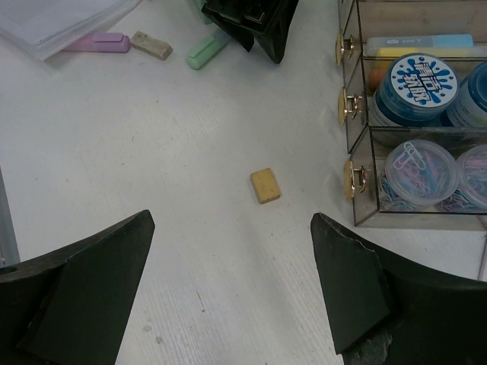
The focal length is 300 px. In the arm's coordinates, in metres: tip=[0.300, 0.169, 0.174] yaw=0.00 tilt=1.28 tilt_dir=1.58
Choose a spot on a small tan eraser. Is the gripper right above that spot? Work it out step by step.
Small tan eraser: pixel (264, 182)
Spot straight below the gripper: (243, 264)
Offset right in the picture ≈ 0.021 m
Offset up in the picture ≈ 0.080 m
Picture right, in the arm's axes = (cos(yaw), sin(yaw)) = (cos(0.00), sin(0.00)) = (1.000, 0.000)
Picture up, in the arm's axes = (-sin(yaw), cos(yaw)) = (0.000, 1.000)
Move = offset right × picture right + offset up × picture up = 0.021 × (1.000, 0.000) + 0.080 × (0.000, 1.000) = (0.021, 0.080) m
Target = tip + move = (0.300, 0.169) + (0.021, 0.080) = (0.321, 0.249) m
Length of the move = √(0.021² + 0.080²) = 0.083 m
Lined up (within 0.02 m)? 0.083 ≥ 0.02, so no
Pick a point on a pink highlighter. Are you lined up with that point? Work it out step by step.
Pink highlighter: pixel (97, 42)
Spot straight below the gripper: (243, 264)
Offset right in the picture ≈ -0.194 m
Offset up in the picture ≈ 0.280 m
Picture right, in the arm's axes = (cos(yaw), sin(yaw)) = (cos(0.00), sin(0.00)) = (1.000, 0.000)
Picture up, in the arm's axes = (-sin(yaw), cos(yaw)) = (0.000, 1.000)
Move = offset right × picture right + offset up × picture up = -0.194 × (1.000, 0.000) + 0.280 × (0.000, 1.000) = (-0.194, 0.280) m
Target = tip + move = (0.300, 0.169) + (-0.194, 0.280) = (0.106, 0.449) m
Length of the move = √((-0.194)² + 0.280²) = 0.341 m
Lined up (within 0.02 m)? 0.341 ≥ 0.02, so no
